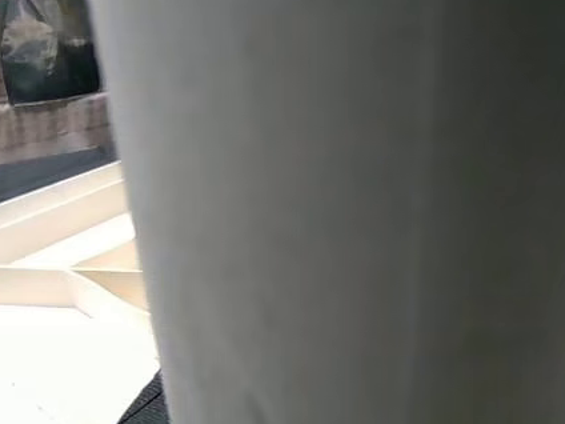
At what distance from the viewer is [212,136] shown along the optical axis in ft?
0.155

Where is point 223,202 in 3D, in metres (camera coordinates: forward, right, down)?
(0.048, -0.005, -0.001)

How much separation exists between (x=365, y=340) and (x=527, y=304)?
0.046 feet

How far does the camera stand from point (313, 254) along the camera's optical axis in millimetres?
46

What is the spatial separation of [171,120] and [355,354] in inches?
1.02

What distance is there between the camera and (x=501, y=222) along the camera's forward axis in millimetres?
44

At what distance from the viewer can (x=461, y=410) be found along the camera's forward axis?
0.048 metres

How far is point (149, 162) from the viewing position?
0.051m

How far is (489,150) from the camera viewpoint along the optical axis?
0.142ft

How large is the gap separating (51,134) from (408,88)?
1.148 metres

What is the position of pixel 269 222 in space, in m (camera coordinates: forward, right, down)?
(0.047, -0.001, 0.001)

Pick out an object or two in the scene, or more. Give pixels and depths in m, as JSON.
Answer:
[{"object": "pale leg", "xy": [399, 251], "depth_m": 0.045}]

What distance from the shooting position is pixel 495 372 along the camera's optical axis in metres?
0.047

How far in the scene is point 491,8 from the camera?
0.042 m

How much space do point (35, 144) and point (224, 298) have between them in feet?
3.741
